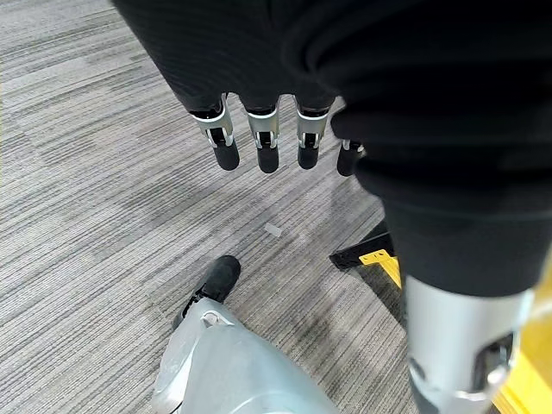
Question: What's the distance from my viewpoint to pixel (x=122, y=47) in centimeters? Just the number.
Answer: 68.5

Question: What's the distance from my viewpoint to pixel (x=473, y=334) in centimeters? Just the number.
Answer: 6.3

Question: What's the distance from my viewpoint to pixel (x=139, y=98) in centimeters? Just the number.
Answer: 65.6

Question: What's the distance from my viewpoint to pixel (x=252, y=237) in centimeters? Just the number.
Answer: 63.4

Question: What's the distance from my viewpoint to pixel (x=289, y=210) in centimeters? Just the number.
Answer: 68.6

